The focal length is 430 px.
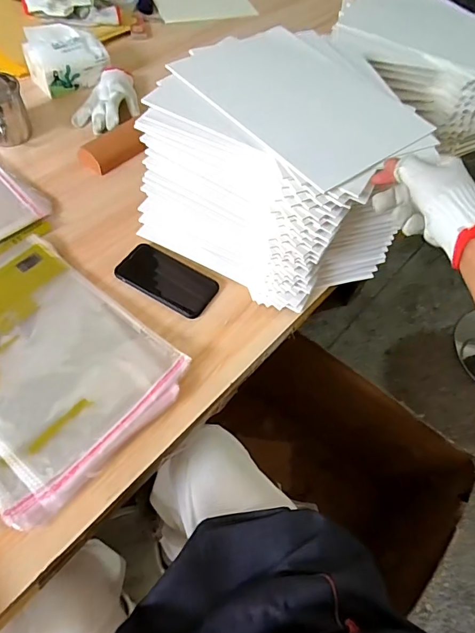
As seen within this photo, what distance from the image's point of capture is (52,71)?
2.648ft

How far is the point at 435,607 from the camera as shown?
3.737 feet

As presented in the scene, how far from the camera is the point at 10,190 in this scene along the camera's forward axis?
0.69 meters

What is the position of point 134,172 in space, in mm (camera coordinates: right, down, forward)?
(-183, -254, 753)

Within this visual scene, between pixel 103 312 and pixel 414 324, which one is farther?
pixel 414 324

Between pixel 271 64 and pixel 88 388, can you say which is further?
pixel 271 64

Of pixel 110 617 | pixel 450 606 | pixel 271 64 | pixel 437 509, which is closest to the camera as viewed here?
pixel 110 617

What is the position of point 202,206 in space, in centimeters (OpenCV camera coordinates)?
(-5.0, -15.8, 61.1)

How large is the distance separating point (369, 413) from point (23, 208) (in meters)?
0.87

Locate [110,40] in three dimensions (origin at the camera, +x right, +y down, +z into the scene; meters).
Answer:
(-0.284, -0.615, 0.949)

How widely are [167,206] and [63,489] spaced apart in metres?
0.41

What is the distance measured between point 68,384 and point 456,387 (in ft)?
4.75

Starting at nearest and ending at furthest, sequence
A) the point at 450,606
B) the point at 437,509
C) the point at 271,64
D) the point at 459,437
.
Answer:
the point at 271,64 → the point at 437,509 → the point at 450,606 → the point at 459,437

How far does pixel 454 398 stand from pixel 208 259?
4.265ft

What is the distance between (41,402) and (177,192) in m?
0.34

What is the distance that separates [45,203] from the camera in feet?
2.28

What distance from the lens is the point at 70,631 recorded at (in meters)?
0.47

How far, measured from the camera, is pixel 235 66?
2.120 feet

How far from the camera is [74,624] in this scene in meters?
0.47

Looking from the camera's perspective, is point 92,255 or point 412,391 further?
point 412,391

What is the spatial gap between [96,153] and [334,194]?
0.47 metres

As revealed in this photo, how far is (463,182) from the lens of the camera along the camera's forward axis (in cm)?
38.4

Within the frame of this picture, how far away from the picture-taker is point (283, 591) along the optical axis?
45.5cm
